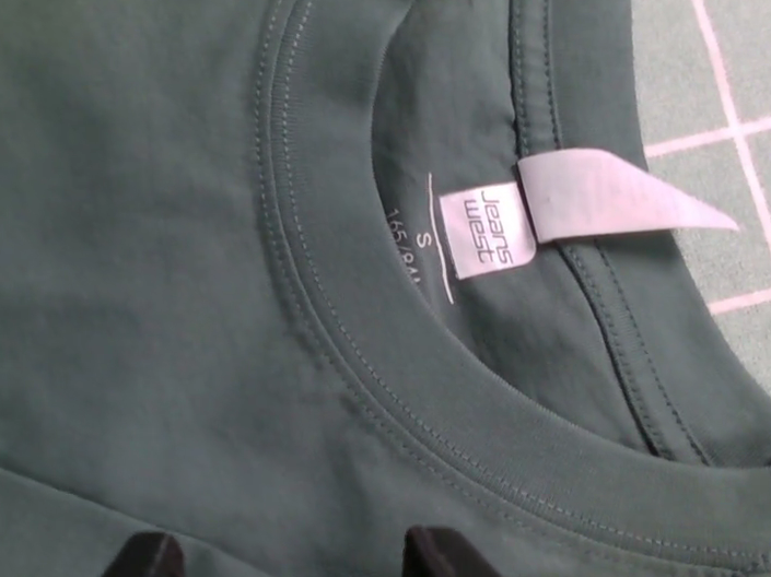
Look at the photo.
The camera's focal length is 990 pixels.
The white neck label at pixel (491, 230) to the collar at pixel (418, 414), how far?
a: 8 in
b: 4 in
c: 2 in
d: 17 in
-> c
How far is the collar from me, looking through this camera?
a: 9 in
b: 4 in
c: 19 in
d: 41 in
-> a
